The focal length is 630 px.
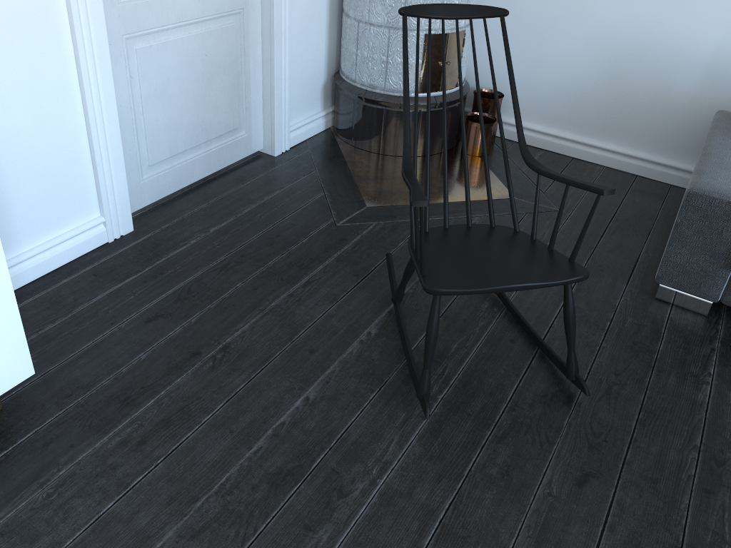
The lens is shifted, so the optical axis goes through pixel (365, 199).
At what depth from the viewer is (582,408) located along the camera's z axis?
1.91 m

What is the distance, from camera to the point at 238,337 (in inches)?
82.1

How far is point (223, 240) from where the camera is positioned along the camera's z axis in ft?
8.48

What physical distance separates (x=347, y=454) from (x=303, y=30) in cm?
219

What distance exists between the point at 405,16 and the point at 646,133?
186cm

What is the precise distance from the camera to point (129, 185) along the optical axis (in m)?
2.62

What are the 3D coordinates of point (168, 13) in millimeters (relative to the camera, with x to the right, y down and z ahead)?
(-789, -744, 2523)

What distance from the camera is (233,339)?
208cm

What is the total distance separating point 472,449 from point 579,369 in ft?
1.72

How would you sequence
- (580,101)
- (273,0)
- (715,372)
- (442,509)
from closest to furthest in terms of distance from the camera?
(442,509) < (715,372) < (273,0) < (580,101)

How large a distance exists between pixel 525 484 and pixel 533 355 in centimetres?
52

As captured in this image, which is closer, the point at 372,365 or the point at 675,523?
the point at 675,523

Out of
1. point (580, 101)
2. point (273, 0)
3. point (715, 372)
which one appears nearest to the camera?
point (715, 372)

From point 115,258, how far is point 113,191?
26 cm

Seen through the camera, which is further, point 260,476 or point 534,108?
point 534,108

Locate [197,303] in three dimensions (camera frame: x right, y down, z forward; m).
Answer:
(-0.59, 0.37, 2.22)

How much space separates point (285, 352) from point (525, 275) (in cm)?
81

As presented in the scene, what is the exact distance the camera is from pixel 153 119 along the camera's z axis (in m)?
2.62

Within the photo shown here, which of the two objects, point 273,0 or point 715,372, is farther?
point 273,0

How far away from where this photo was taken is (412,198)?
1.68 meters

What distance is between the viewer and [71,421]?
68.8 inches

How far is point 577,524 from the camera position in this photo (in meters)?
1.57

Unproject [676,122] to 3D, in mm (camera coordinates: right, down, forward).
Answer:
(1586, -392, 3208)
